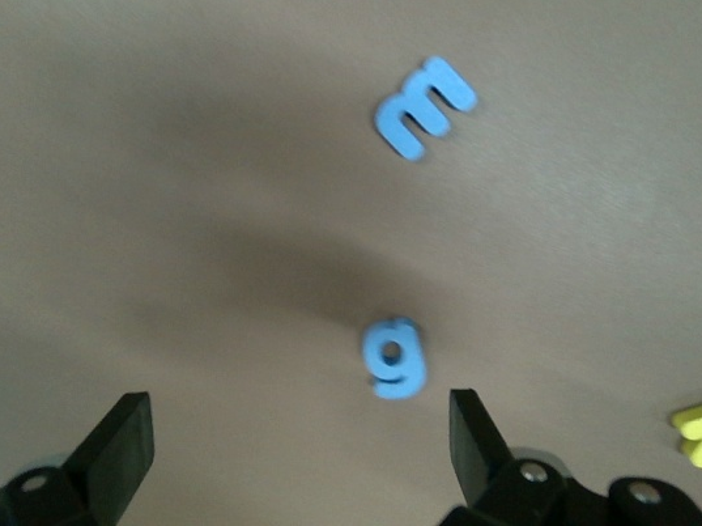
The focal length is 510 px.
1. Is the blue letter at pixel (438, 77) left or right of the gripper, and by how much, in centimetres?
5.1 centimetres right
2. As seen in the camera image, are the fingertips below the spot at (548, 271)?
yes
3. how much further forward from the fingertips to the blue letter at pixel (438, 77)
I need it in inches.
1.7 inches
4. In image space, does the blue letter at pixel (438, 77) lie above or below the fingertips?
above
